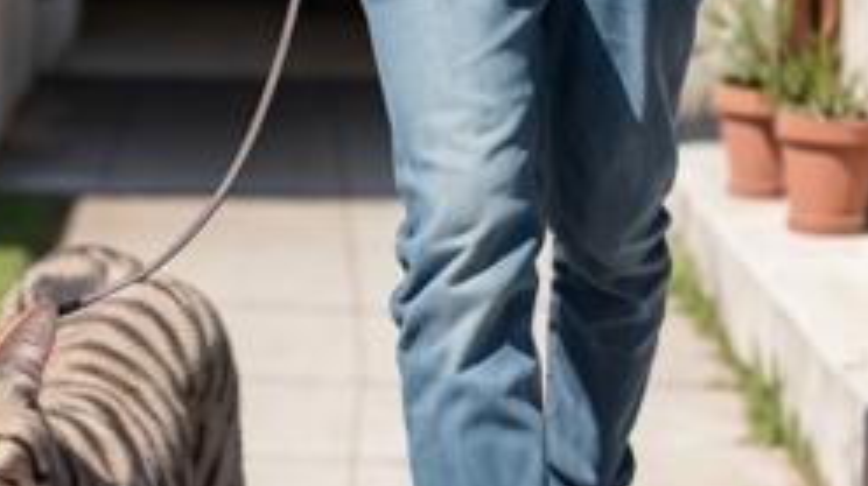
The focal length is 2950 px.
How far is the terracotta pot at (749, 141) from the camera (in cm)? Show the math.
Endpoints: (741, 83), (758, 201)
Real span ~ 25.1 cm
Apparent span = sqrt((758 - 741)**2 + (201 - 83)**2) = 119 px
Distance from the camera = focal length * real span / apparent span = 2950 * 25.1 / 119 = 622.2 cm
